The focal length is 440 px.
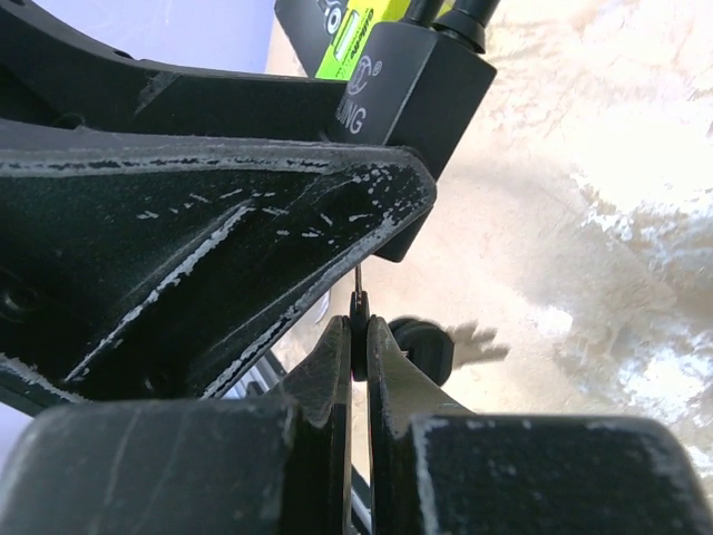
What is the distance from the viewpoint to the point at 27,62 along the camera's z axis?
122 mm

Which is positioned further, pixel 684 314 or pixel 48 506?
pixel 684 314

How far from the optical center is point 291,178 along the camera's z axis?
8.0 centimetres

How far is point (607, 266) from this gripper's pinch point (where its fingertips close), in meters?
0.129

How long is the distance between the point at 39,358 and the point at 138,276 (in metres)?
0.022

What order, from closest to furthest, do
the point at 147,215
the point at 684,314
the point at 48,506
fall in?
the point at 48,506, the point at 147,215, the point at 684,314

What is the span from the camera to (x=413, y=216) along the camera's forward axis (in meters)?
0.089

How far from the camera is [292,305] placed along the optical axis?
0.092m

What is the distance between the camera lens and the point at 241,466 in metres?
0.031

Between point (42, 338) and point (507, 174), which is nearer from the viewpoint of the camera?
point (42, 338)

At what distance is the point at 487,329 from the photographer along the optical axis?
0.854ft

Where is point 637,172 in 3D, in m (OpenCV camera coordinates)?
(0.122, -0.046, 0.193)

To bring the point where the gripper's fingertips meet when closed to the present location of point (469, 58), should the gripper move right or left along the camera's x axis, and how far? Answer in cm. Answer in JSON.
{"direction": "right", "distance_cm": 2.2}

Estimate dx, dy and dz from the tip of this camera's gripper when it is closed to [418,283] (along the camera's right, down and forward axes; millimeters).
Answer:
(39, -11, 163)

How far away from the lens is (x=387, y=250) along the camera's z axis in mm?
101

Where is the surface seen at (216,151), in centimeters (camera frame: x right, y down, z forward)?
(-2.5, -2.1, 7.4)

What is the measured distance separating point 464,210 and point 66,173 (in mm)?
239

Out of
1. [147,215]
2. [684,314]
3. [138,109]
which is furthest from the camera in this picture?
[684,314]

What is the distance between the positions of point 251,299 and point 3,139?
0.156 feet

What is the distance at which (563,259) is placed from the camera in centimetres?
22.2

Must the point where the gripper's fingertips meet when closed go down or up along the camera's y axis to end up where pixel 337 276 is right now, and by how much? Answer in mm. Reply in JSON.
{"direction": "up", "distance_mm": 17}

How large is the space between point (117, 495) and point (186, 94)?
127 millimetres

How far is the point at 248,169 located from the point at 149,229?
0.069 ft

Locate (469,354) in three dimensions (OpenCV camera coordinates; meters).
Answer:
(0.065, 0.050, 0.271)

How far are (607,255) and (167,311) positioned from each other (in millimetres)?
193

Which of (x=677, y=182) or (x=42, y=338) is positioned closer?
(x=42, y=338)

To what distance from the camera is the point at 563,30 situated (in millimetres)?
225
